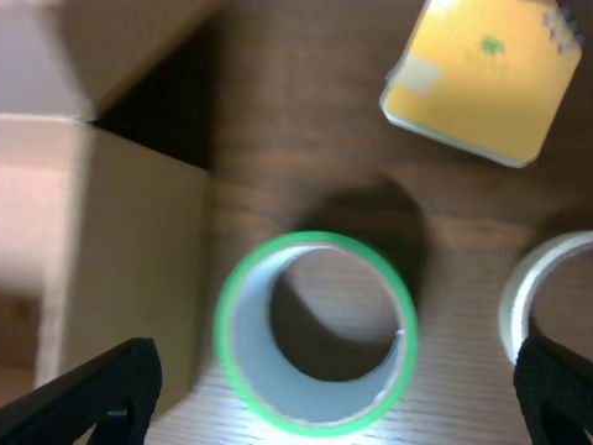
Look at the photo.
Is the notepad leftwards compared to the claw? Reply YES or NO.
NO
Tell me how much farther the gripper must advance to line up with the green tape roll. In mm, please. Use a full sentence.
Looking down the gripper's axis, the fingertips are behind the green tape roll by 61 mm.
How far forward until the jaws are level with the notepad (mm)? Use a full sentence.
The axial distance from the jaws to the notepad is 135 mm.
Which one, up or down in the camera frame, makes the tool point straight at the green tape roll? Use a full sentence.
Judging by the wrist camera, the tool tip reaches alignment with the green tape roll by moving down.
